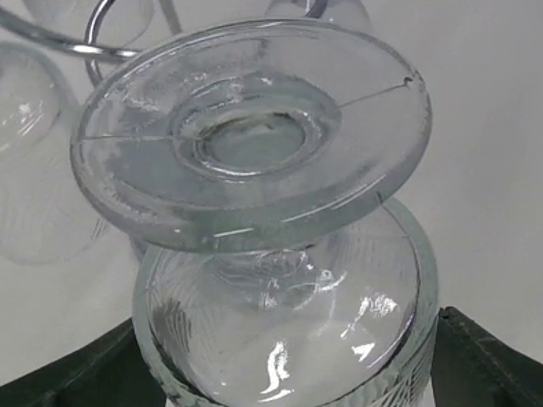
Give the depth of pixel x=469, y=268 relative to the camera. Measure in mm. 367 mm.
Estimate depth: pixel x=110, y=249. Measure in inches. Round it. 16 in.
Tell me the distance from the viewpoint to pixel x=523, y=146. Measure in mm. 419 mm.
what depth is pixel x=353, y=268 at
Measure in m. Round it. 0.12 m.
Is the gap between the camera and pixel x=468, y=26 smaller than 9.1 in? No.
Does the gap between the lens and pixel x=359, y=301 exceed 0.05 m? Yes.
